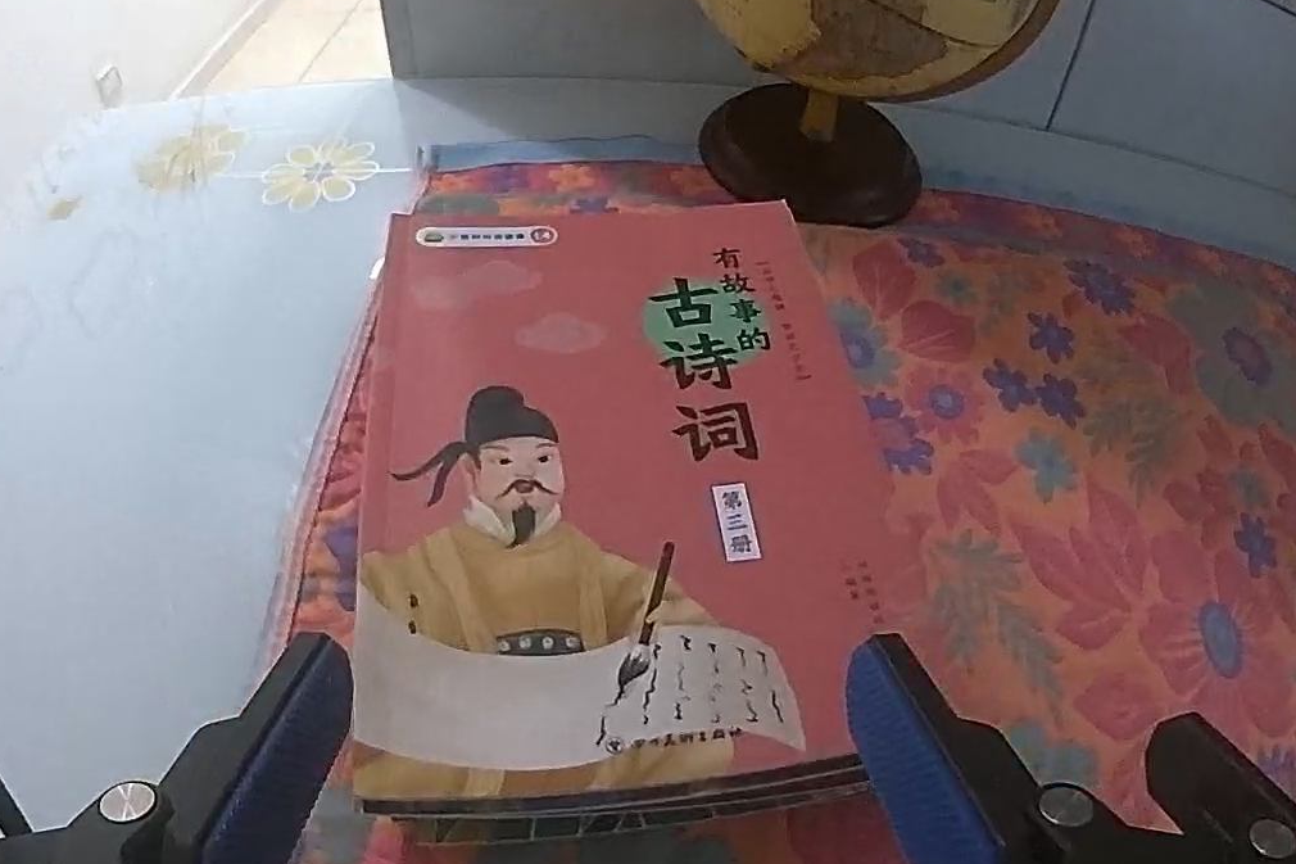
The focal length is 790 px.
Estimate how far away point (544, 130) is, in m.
0.479
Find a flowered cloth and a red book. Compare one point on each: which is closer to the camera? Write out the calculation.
Flowered cloth: at (1174, 478), depth ~ 30.8 cm
Red book: at (625, 548), depth ~ 22.9 cm
Compare the depths: 22.9 < 30.8
Closer to the camera: red book
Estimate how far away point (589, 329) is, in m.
0.280
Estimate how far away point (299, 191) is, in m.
0.450
